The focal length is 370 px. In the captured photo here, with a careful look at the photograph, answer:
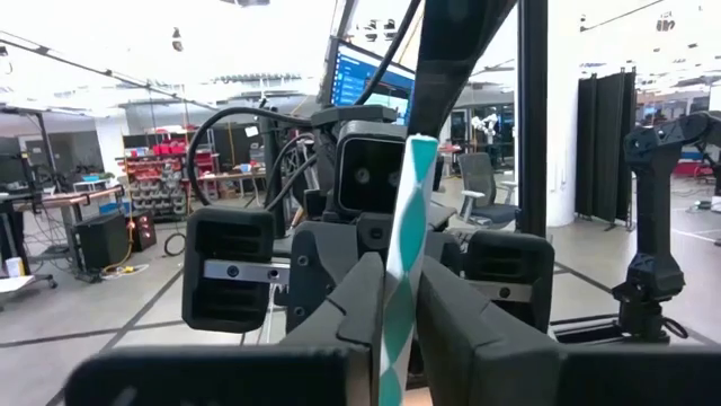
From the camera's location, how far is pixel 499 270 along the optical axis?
197 millimetres

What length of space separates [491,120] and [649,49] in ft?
6.876

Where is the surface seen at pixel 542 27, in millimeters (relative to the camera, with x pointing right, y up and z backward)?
(222, 222, -450)

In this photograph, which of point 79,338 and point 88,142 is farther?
point 88,142

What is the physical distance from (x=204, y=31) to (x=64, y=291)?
10.830 ft

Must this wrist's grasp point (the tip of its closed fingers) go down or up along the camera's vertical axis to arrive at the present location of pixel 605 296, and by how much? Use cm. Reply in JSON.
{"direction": "down", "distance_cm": 67.8}

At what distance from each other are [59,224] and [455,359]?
4987mm

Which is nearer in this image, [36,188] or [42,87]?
[36,188]

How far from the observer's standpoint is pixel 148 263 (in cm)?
396.6

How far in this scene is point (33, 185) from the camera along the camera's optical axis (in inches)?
135.80

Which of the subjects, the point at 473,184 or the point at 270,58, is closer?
the point at 473,184

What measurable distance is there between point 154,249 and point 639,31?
654.7 cm

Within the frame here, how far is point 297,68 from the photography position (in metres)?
4.667

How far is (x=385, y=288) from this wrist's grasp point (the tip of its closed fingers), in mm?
17

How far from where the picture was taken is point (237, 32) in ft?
14.878

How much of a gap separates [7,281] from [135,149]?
2.042 metres

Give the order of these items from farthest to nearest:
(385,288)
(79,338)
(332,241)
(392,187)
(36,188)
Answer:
(36,188) > (79,338) > (392,187) > (332,241) > (385,288)

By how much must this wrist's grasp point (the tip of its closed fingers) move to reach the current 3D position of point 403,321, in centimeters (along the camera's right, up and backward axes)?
(0.0, -1.1, 1.6)

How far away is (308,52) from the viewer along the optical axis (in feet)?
15.155

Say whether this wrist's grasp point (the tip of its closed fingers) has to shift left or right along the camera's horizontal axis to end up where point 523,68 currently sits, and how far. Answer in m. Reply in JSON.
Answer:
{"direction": "right", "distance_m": 0.184}

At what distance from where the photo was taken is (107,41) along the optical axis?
435.2 centimetres

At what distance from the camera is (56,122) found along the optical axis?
4.287 metres

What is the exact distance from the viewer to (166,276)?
3.546 m

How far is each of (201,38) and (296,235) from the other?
5.262 m

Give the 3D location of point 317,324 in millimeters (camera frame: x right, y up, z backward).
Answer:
(-8, -21, -65)

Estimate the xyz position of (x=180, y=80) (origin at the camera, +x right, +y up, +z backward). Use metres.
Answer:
(-2.357, 1.618, -4.665)

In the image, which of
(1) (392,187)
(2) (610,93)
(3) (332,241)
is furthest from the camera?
(2) (610,93)
